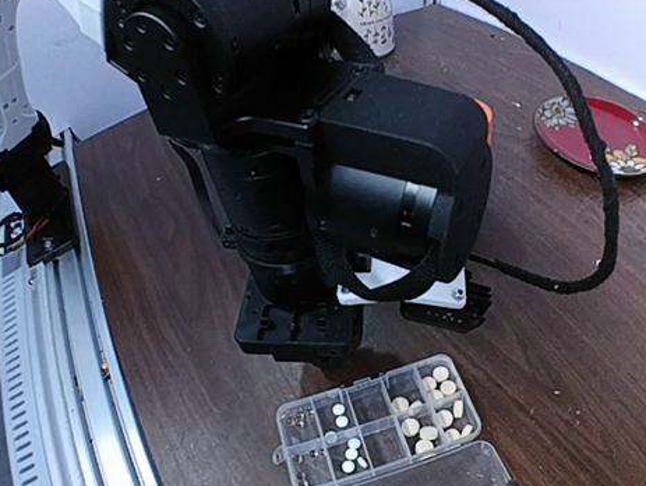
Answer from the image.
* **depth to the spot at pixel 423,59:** 65.6 cm
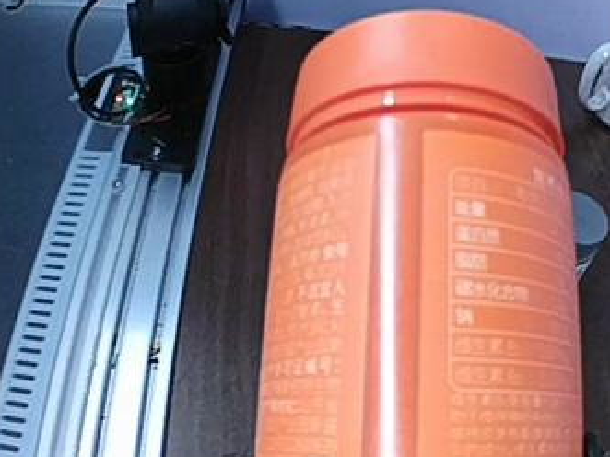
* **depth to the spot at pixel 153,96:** 58.2 cm
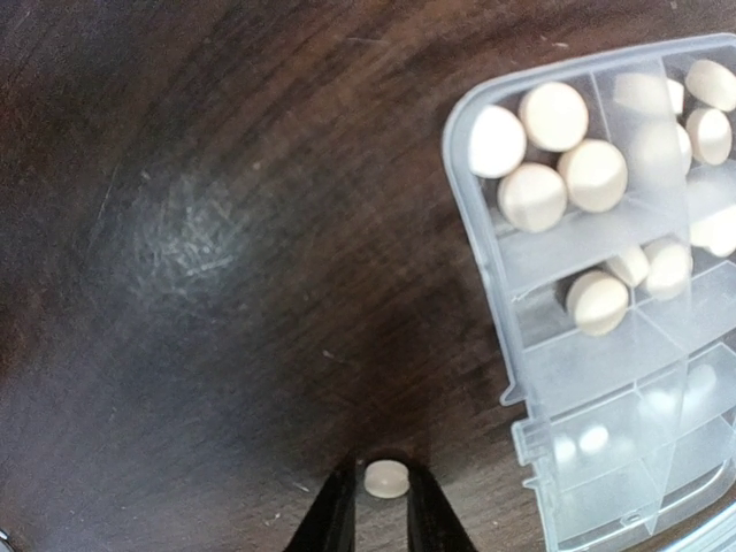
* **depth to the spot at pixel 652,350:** 7.3 cm
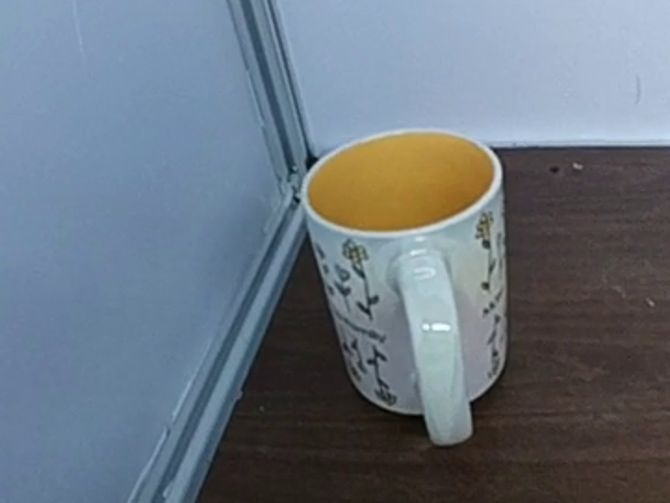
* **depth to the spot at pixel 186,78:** 42.1 cm
